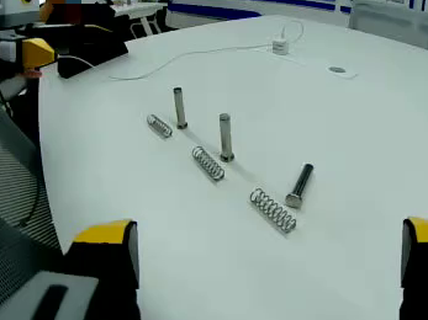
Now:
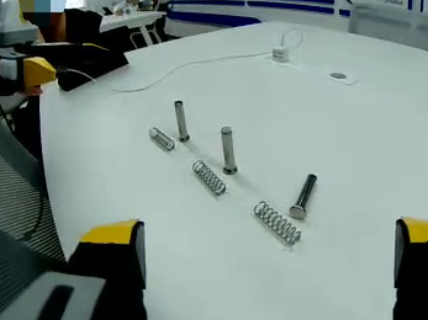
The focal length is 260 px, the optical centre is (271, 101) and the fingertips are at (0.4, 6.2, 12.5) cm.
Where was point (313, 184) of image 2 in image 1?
[309, 174]
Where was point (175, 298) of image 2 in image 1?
[170, 290]
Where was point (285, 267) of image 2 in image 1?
[281, 257]
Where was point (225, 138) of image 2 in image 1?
[223, 125]
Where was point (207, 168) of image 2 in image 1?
[206, 153]
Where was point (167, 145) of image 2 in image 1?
[164, 132]
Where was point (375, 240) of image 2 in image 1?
[375, 232]
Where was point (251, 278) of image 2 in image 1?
[246, 267]
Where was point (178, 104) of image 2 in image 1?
[177, 90]
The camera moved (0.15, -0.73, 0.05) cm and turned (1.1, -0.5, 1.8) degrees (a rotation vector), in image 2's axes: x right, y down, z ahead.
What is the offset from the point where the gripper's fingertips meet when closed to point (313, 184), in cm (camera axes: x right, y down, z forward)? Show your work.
Same point in image 1: (309, 174)
Lens distortion: small
Corrected for the turn = (309, 174) rotated by (-1.1, 0.5, -1.8) degrees = (314, 178)
Parallax in y = 178 - 184 = -6 px, too small to triangulate
Estimated depth ≈ 26.6 cm
Right of the camera ≈ 4.5 cm
Down from the camera ≈ 9.0 cm
From the fingertips = (right, down, depth) - fingertips = (4.5, 9.0, 26.6) - (0.4, 6.2, 12.5) = (4.1, 2.8, 14.1) cm
Would the fingertips close on that exact spot? no
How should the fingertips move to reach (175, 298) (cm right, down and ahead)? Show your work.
Same point in image 1: (170, 290)
Lens distortion: too large to triangulate
Estimated depth ≈ 14.8 cm
Right of the camera ≈ -7.4 cm
Down from the camera ≈ 15.4 cm
From the fingertips = (right, down, depth) - fingertips = (-7.4, 15.4, 14.8) - (0.4, 6.2, 12.5) = (-7.8, 9.2, 2.3) cm
Would the fingertips close on that exact spot? no
